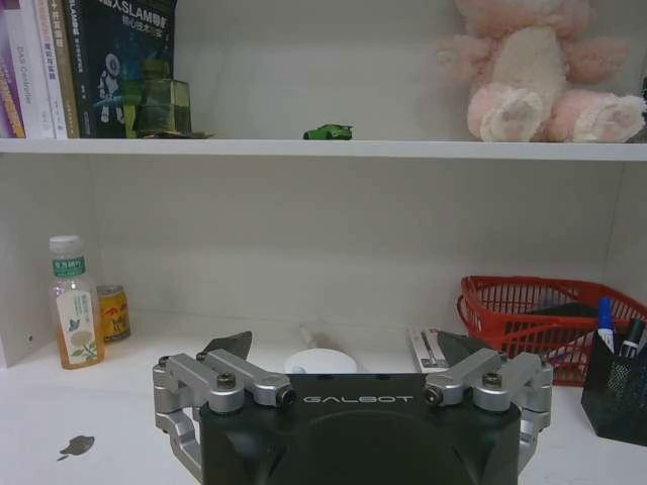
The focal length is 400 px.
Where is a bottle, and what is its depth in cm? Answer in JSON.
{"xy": [74, 314], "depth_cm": 59.2}
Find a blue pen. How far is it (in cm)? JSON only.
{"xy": [606, 314], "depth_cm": 51.0}
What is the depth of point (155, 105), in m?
0.59
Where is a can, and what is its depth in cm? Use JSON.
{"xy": [112, 312], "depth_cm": 67.9}
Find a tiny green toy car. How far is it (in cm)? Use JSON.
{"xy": [329, 132], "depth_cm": 56.3}
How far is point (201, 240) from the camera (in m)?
0.78
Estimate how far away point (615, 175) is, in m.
0.65
